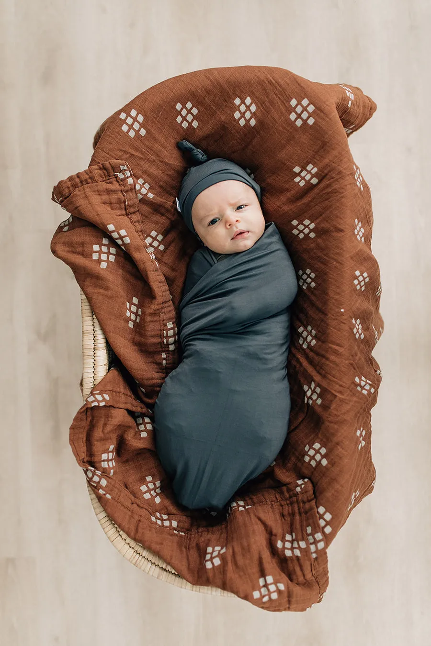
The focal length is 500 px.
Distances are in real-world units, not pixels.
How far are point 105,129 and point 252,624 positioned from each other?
124cm

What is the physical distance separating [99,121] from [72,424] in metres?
0.81

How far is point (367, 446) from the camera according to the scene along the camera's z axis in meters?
1.03

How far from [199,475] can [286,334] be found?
1.13 feet

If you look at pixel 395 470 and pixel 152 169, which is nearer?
pixel 152 169

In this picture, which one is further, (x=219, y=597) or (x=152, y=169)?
(x=219, y=597)

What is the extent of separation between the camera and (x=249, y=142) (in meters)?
1.05

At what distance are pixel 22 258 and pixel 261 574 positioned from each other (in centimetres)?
94

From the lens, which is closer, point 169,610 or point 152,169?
point 152,169

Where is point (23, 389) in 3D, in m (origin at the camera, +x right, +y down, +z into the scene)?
(-0.50, 0.17, 1.29)

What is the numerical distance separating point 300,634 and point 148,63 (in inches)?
60.4

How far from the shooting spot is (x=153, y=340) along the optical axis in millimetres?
1045

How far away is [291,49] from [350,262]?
688 millimetres

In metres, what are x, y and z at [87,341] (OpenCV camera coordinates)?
(-0.25, 0.04, 0.99)

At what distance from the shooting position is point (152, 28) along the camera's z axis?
1305 millimetres

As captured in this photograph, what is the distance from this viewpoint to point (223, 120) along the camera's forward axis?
102 centimetres

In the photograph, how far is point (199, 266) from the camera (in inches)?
42.8

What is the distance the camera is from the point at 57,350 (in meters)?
1.30

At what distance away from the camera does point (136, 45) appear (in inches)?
51.4

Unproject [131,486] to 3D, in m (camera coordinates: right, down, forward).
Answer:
(-0.17, 0.33, 0.99)

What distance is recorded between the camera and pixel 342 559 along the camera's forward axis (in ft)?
4.26
